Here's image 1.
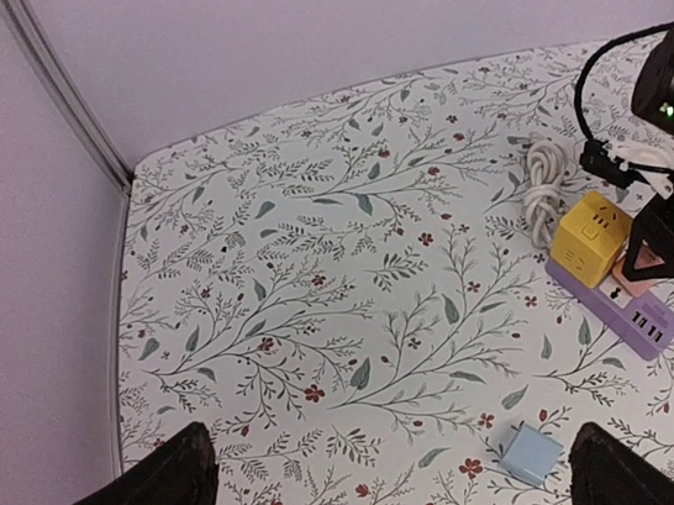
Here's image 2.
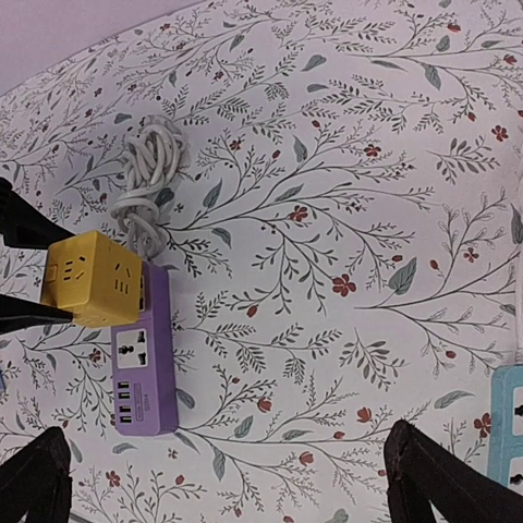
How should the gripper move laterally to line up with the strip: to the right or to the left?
left
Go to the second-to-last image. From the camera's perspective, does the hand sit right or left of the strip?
left
